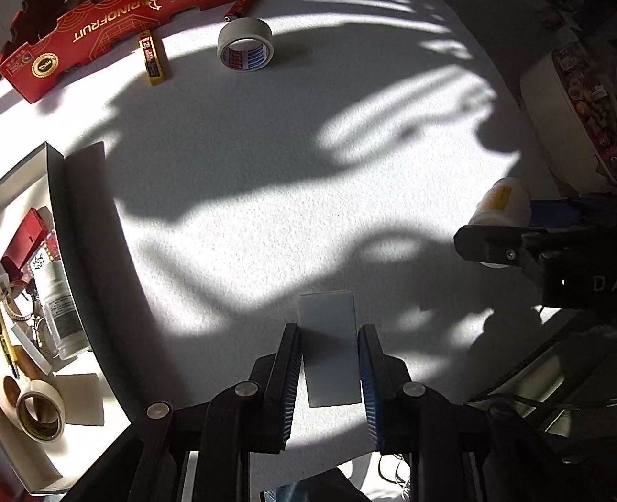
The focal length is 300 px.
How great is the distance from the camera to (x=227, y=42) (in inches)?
7.98

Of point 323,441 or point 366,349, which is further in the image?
point 323,441

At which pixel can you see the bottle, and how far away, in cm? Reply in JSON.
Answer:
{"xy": [503, 201], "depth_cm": 13.1}

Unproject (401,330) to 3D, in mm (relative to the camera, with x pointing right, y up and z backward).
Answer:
(78, -67, -233)

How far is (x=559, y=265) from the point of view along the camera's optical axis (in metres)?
0.073

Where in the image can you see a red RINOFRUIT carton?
(111, 24)

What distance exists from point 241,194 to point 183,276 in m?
0.079

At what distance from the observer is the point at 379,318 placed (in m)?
0.232

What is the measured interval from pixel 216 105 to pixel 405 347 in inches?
10.80

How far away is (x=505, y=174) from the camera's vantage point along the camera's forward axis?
0.934 ft

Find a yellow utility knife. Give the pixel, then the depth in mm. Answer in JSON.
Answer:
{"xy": [150, 59], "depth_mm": 225}

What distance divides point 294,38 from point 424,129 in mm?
176

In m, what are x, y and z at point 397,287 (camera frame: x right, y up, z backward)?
(0.075, -0.031, -0.239)

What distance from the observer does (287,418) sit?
0.076 meters

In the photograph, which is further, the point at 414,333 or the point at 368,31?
the point at 368,31

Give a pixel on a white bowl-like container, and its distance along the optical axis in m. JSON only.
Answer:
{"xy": [561, 125], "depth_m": 0.828}

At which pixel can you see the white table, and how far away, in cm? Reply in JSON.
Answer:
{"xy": [288, 173], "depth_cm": 23.9}

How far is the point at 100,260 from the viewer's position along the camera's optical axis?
0.202 meters

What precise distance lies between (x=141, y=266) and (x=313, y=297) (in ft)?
0.536

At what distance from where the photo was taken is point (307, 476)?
0.200 m

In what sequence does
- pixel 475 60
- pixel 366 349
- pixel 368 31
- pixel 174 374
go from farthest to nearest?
pixel 475 60 > pixel 368 31 > pixel 174 374 > pixel 366 349

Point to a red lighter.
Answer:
(241, 5)

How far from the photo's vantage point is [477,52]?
0.324m
